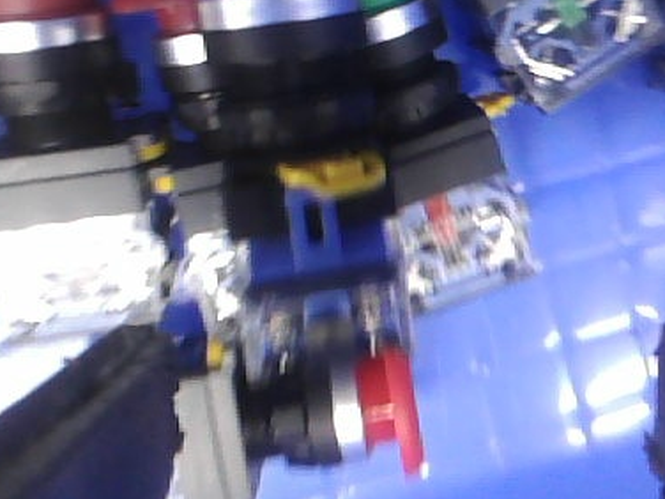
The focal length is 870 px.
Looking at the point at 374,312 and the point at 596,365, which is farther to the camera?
the point at 596,365

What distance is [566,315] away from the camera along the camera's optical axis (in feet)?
0.75

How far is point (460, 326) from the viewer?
0.23m

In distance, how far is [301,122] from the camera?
0.16 meters

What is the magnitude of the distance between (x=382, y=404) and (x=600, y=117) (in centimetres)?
8.9

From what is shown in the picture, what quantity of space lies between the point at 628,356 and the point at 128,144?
0.14m

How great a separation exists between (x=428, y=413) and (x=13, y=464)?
0.535 feet

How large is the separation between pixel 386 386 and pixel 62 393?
0.11 m

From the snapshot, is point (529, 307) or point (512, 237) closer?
point (512, 237)

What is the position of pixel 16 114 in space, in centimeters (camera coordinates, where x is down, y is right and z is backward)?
(-2.6, -6.0, -17.2)

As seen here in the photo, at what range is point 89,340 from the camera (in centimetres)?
18.0

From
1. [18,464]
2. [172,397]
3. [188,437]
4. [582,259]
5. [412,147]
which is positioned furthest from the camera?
[582,259]

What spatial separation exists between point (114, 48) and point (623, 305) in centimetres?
14.2

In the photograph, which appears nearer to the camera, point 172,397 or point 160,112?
point 172,397

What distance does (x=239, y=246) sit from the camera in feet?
0.55

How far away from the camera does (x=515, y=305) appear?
0.23m

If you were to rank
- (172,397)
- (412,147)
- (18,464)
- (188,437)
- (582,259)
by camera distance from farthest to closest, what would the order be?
1. (582,259)
2. (188,437)
3. (412,147)
4. (172,397)
5. (18,464)

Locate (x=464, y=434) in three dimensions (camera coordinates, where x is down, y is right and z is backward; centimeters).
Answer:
(4.9, 3.5, -23.6)

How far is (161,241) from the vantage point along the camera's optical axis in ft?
0.59

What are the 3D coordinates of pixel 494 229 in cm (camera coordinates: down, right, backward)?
(-0.4, 3.3, -17.7)

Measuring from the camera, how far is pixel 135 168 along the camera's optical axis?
0.17 metres

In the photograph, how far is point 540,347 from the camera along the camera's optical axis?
9.09 inches

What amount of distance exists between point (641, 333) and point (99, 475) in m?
0.17
